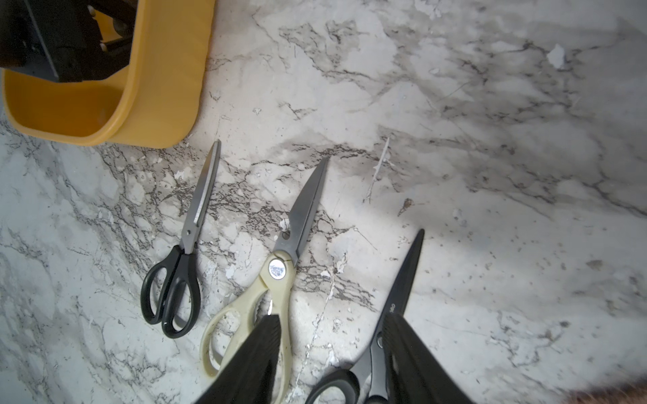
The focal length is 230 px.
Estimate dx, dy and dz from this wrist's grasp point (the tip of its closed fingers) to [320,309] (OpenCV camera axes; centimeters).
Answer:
(-0.2, 2.5, 7.4)

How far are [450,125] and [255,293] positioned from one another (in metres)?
0.176

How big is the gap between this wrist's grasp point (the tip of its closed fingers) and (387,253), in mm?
77

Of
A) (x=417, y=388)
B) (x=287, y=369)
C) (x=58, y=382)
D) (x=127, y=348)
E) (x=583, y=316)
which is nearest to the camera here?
(x=417, y=388)

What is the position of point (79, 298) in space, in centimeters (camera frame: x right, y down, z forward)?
(-27.0, 10.1, 25.1)

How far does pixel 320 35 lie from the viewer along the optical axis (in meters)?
0.173

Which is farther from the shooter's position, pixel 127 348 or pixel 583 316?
pixel 127 348

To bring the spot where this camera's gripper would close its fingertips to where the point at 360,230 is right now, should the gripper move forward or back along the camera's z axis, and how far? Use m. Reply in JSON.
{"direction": "forward", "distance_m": 0.067}

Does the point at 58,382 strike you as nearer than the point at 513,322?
No

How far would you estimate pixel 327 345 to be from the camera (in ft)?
0.550

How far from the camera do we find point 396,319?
3.46 inches

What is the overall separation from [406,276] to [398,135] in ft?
0.289

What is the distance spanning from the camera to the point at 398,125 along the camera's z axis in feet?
0.509

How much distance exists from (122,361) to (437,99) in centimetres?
36.1

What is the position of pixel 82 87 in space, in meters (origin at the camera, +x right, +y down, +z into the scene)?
(-0.217, -0.095, 0.204)

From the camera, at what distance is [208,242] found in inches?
7.91

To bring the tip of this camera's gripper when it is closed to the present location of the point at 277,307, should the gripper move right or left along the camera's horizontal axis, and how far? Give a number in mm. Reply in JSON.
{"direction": "left", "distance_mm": 34}

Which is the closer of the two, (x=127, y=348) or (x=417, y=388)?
(x=417, y=388)

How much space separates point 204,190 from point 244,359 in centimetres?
16.1

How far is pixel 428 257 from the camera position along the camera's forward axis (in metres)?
0.148

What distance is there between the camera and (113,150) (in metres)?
0.238

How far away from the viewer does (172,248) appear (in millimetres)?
203

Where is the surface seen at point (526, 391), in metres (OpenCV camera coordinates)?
(0.119, 0.104, 0.132)

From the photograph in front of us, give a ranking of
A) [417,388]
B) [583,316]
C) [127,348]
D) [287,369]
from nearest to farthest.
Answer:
[417,388]
[583,316]
[287,369]
[127,348]

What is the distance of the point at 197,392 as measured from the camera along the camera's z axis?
0.665 ft

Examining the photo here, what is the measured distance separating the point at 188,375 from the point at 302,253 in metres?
0.157

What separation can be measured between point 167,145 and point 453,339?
0.260 m
